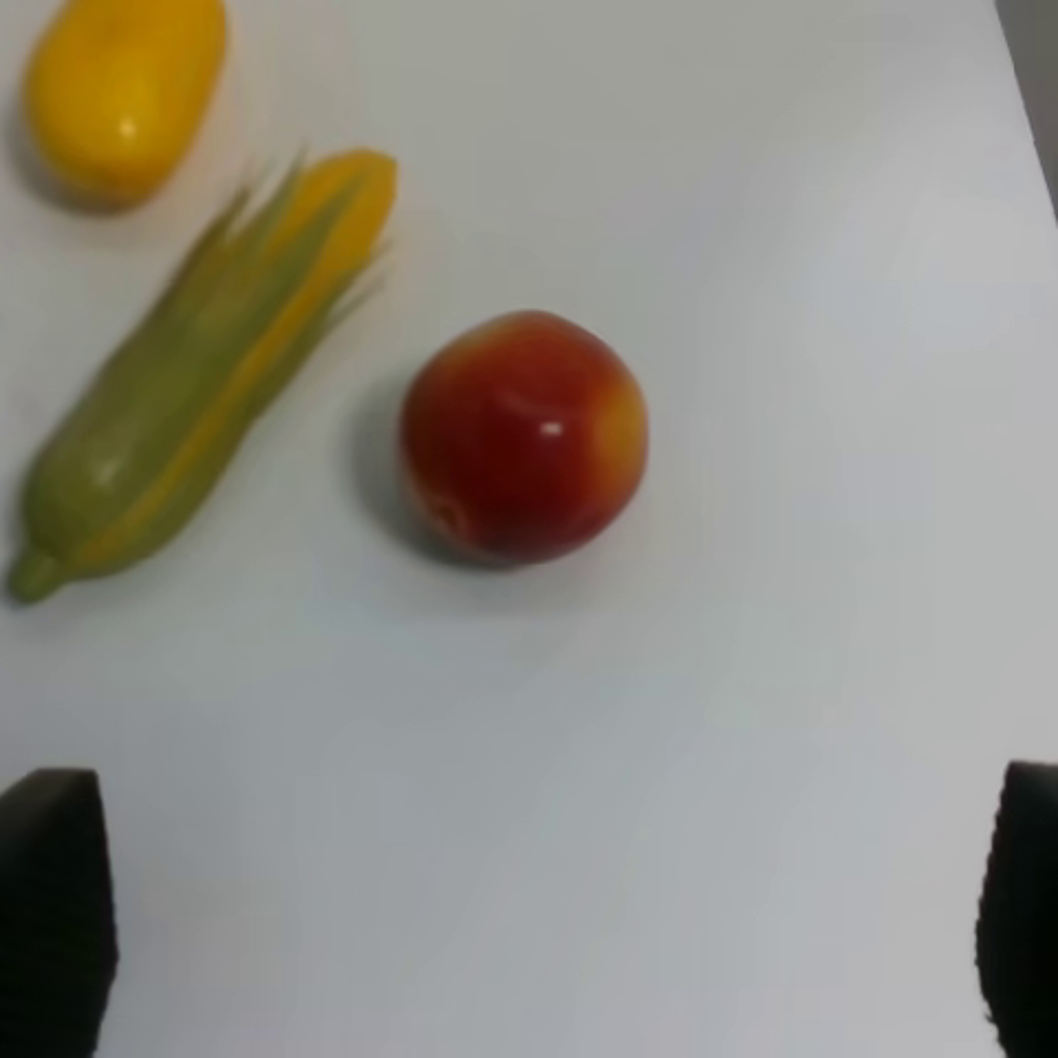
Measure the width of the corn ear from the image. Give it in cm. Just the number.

4.7

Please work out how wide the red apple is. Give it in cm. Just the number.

7.8

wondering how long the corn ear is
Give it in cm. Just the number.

19.3

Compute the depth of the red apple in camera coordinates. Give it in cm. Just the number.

39.0

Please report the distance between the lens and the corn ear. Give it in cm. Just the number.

42.5

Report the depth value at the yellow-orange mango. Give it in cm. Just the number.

46.0

